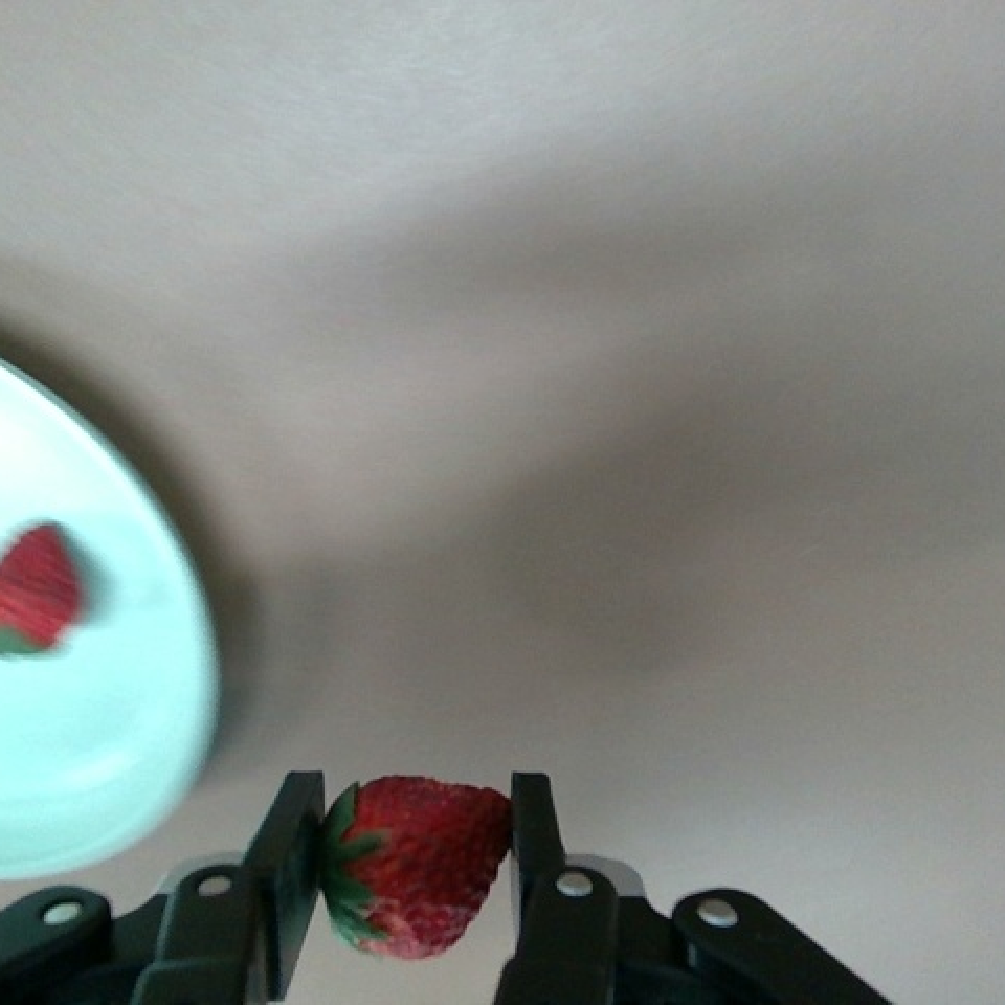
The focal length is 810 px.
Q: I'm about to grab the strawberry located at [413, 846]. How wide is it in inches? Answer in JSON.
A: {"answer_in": 1.2}
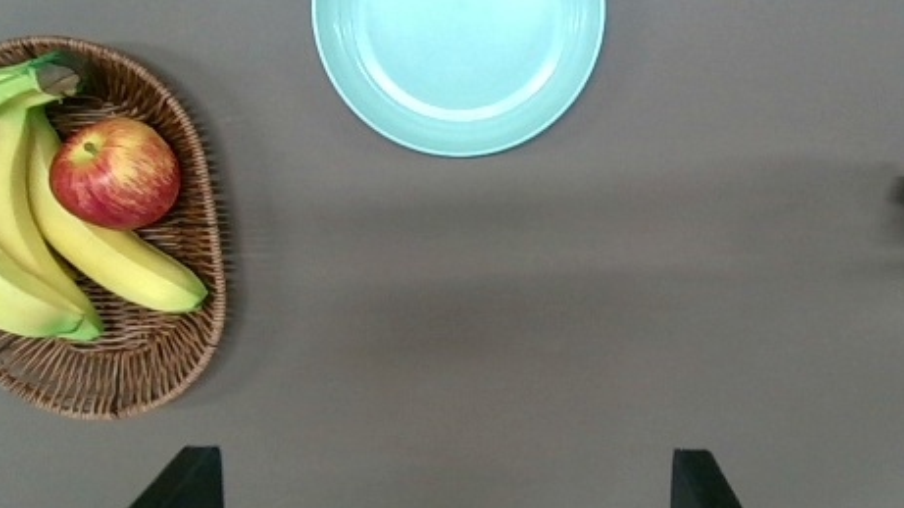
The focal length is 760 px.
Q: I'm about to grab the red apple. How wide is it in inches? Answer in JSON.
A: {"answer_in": 2.9}
